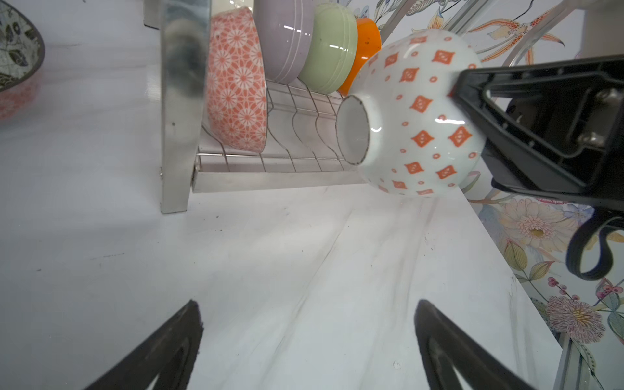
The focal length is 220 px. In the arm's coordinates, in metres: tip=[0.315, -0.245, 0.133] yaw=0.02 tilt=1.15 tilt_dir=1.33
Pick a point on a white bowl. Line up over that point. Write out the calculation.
White bowl: at (418, 114)
Where the gripper would land: (232, 335)
Offset right in the picture ≈ 0.046 m
Offset up in the picture ≈ 0.097 m
Picture right, in the arm's axes = (cos(yaw), sin(yaw)) = (cos(0.02), sin(0.02)) = (1.000, 0.020)
Picture up, in the arm's axes = (-sin(yaw), cos(yaw)) = (-0.020, 1.000)
Move = offset right × picture right + offset up × picture up = 0.046 × (1.000, 0.020) + 0.097 × (-0.020, 1.000) = (0.044, 0.098) m
New position = tip + move = (0.315, -0.245) + (0.044, 0.098) = (0.359, -0.147) m
Length of the move = √(0.044² + 0.098²) = 0.107 m
Lined up before the move (within 0.02 m)? 0.107 ≥ 0.02, so no
